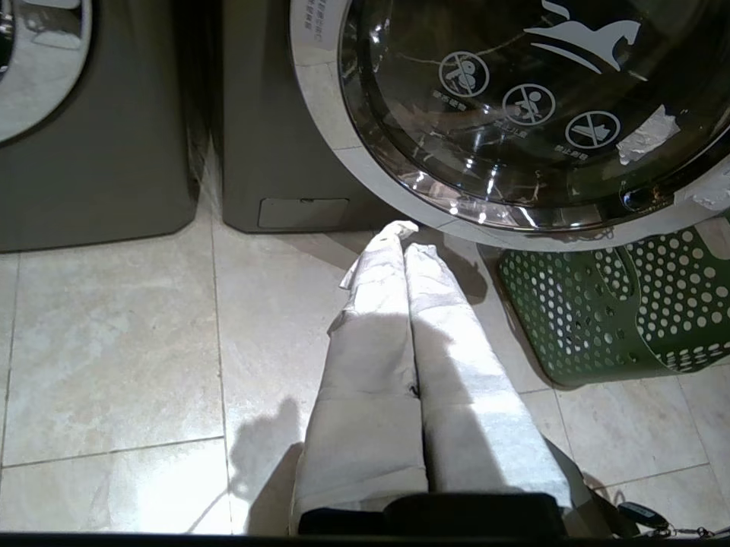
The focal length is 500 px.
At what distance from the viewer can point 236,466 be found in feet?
2.736

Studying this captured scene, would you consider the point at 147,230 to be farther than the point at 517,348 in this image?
No

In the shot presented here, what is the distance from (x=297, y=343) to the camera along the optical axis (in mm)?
949

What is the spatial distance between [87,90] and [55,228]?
0.347m

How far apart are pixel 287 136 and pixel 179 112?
15.7cm

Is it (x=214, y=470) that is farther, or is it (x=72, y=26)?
(x=214, y=470)

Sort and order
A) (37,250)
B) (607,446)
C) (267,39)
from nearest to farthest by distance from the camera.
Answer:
(267,39)
(37,250)
(607,446)

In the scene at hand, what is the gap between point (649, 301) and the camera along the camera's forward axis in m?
1.019

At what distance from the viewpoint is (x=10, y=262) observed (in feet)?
2.877

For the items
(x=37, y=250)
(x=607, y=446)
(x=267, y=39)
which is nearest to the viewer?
(x=267, y=39)

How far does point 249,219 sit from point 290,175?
0.552 feet

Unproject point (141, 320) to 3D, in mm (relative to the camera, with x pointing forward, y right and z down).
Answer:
(894, -412, 86)

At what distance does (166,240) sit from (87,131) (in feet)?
1.126

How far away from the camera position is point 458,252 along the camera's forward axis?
1.129 metres

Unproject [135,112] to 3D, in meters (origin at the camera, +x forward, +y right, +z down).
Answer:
(0.647, -0.305, -0.214)

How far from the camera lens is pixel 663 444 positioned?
1057 mm

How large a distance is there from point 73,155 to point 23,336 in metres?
0.363

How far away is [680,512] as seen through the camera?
1.002 metres

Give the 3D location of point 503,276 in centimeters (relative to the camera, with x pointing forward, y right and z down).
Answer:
(108.7, 30.4, 0.6)

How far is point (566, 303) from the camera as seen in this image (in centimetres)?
91.5

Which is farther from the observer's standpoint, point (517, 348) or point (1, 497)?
point (517, 348)

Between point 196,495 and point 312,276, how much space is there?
455 millimetres

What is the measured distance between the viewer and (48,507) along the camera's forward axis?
744 millimetres
